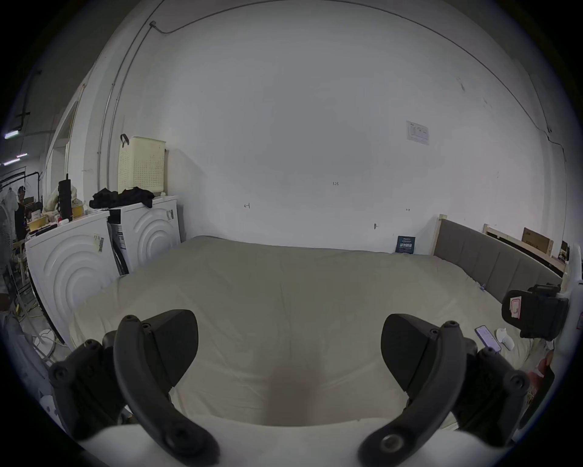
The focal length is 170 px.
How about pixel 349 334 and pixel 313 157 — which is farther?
pixel 313 157

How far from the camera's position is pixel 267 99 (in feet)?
3.359

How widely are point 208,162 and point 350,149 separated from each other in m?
1.083

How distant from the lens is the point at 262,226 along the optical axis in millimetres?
1282

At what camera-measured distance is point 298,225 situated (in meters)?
1.253

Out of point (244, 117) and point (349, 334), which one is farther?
point (244, 117)

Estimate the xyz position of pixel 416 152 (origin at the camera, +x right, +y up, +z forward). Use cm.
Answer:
(96.4, 63.6, 100.9)

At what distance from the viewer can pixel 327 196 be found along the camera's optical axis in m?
1.180

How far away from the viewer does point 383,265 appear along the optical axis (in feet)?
3.089

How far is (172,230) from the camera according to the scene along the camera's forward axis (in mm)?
1147

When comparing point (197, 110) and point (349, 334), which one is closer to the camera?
point (349, 334)

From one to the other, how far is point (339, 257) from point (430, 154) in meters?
1.140

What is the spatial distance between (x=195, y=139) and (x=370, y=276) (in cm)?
160.5

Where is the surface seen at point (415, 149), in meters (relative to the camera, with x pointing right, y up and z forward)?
(0.959, 0.654, 1.004)

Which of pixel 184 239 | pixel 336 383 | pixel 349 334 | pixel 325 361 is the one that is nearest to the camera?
pixel 336 383

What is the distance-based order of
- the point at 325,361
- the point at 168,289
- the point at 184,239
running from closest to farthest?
the point at 325,361 < the point at 168,289 < the point at 184,239

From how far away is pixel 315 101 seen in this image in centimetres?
100.0

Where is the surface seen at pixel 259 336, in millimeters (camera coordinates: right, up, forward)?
(-97, -304, 447)

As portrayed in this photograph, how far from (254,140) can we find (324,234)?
870 millimetres

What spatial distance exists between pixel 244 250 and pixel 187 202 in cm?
74.7

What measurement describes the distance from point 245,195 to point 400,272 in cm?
116.2

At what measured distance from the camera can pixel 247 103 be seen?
1.043m

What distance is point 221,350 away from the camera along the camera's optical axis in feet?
1.247
